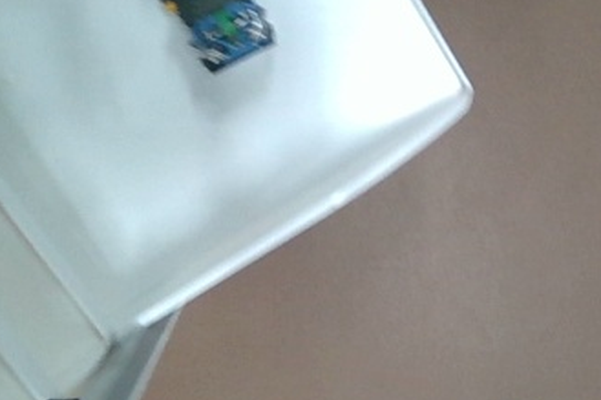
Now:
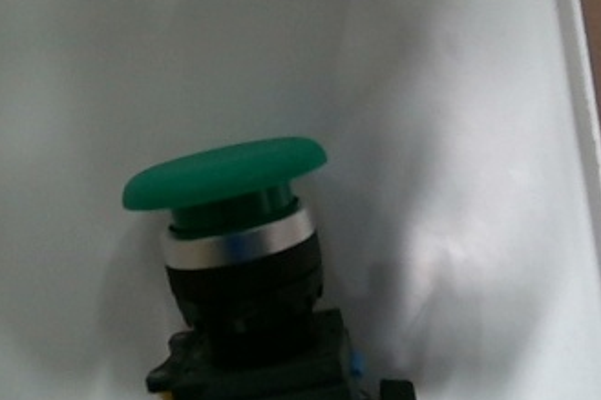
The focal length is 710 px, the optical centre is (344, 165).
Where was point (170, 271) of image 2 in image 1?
out of view
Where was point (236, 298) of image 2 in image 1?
out of view
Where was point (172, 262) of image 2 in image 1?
out of view
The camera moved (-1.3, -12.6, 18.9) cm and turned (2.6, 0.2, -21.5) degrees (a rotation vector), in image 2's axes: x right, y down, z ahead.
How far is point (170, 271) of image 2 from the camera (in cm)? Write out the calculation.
Same point in image 1: out of view, so can't triangulate
Depth by eye ≈ 13.7 cm
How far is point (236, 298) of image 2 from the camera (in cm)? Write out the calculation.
Same point in image 1: out of view, so can't triangulate
Depth by eye ≈ 13.3 cm
